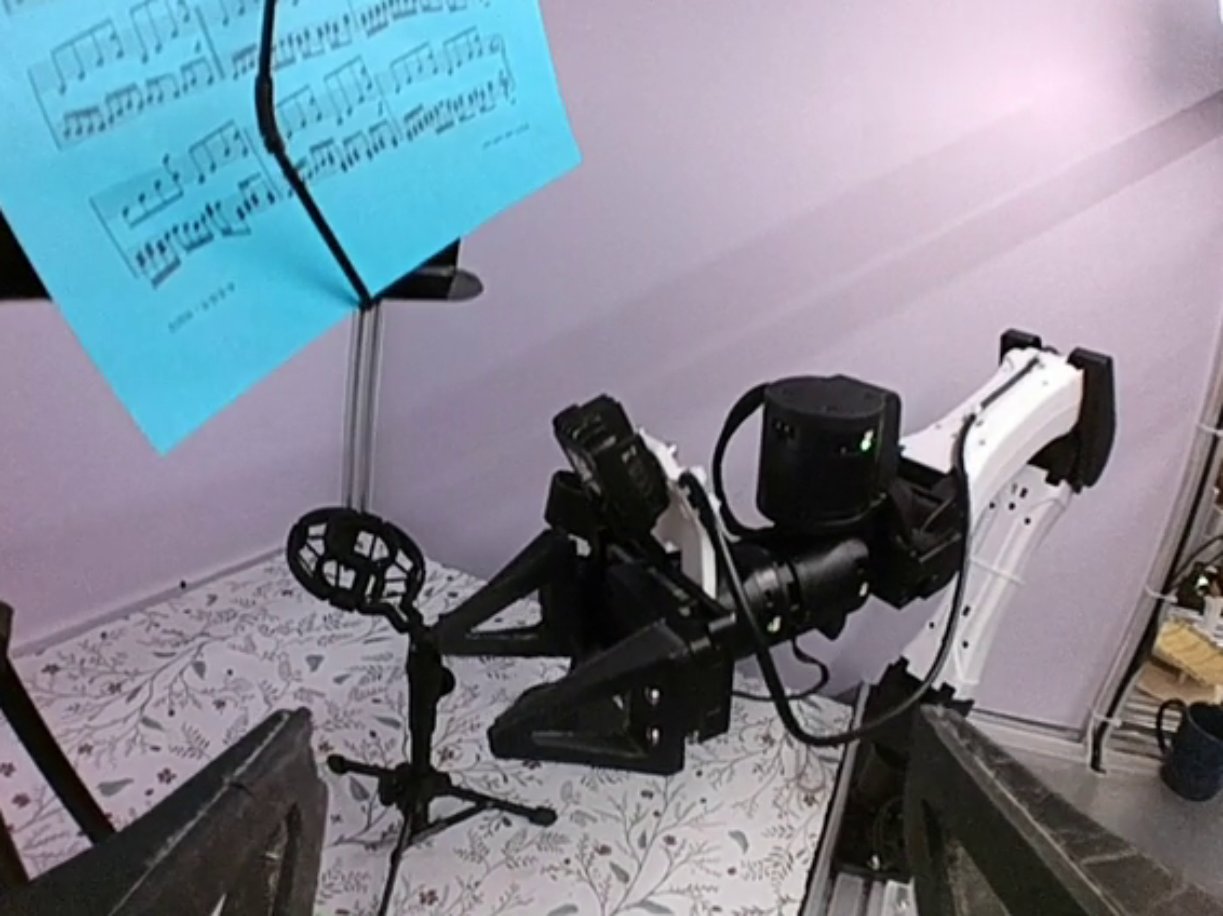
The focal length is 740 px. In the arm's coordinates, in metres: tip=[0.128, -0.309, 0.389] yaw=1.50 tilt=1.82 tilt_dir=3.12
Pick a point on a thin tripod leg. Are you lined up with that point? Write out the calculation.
Thin tripod leg: at (9, 694)
Where the gripper would land, going straight down: below the image
Offset right in the image ≈ -0.193 m
Offset up in the image ≈ 0.075 m
Image right, in the arm's axes = (cos(yaw), sin(yaw)) = (cos(1.50), sin(1.50)) = (0.071, 0.997)
Image up, in the arm's axes = (-sin(yaw), cos(yaw)) = (-0.997, 0.071)
Move = offset right × image right + offset up × image up = -0.193 × (0.071, 0.997) + 0.075 × (-0.997, 0.071) = (-0.088, -0.187) m
Goal = tip + move = (0.128, -0.309) + (-0.088, -0.187) = (0.040, -0.496) m
Distance to move = √((-0.088)² + (-0.187)²) = 0.207 m
Lined up (within 0.02 m)? 0.207 ≥ 0.02, so no
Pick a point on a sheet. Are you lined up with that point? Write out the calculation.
Sheet: at (96, 3)
Where the gripper would land, going straight down: below the image
Offset right in the image ≈ -0.155 m
Offset up in the image ≈ 0.072 m
Image right, in the arm's axes = (cos(yaw), sin(yaw)) = (cos(1.50), sin(1.50)) = (0.071, 0.997)
Image up, in the arm's axes = (-sin(yaw), cos(yaw)) = (-0.997, 0.071)
Move = offset right × image right + offset up × image up = -0.155 × (0.071, 0.997) + 0.072 × (-0.997, 0.071) = (-0.083, -0.149) m
Goal = tip + move = (0.128, -0.309) + (-0.083, -0.149) = (0.045, -0.458) m
Distance to move = √((-0.083)² + (-0.149)²) = 0.171 m
Lined up (within 0.02 m)? 0.171 ≥ 0.02, so no
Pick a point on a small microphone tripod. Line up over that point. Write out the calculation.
Small microphone tripod: at (346, 554)
Where the gripper would land, going straight down: below the image
Offset right in the image ≈ -0.152 m
Offset up in the image ≈ 0.353 m
Image right, in the arm's axes = (cos(yaw), sin(yaw)) = (cos(1.50), sin(1.50)) = (0.071, 0.997)
Image up, in the arm's axes = (-sin(yaw), cos(yaw)) = (-0.997, 0.071)
Move = offset right × image right + offset up × image up = -0.152 × (0.071, 0.997) + 0.353 × (-0.997, 0.071) = (-0.363, -0.126) m
Goal = tip + move = (0.128, -0.309) + (-0.363, -0.126) = (-0.235, -0.435) m
Distance to move = √((-0.363)² + (-0.126)²) = 0.384 m
Lined up already (within 0.02 m)? 0.384 ≥ 0.02, so no
